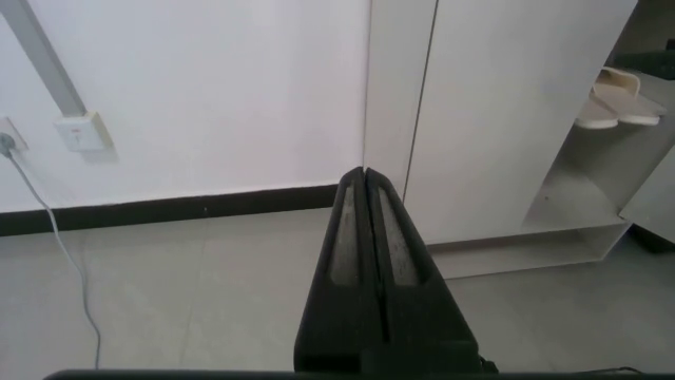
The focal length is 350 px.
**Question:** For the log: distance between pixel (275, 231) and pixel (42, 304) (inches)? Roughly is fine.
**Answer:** Looks like 21 inches.

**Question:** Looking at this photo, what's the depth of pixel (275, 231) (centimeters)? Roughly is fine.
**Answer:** Maybe 91 centimeters.

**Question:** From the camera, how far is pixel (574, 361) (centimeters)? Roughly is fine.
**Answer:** Close to 73 centimeters.

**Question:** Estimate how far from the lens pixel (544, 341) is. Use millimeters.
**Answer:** Close to 755 millimeters.

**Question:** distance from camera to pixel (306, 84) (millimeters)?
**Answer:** It's roughly 758 millimeters from the lens.

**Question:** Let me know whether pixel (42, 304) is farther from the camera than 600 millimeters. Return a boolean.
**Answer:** true

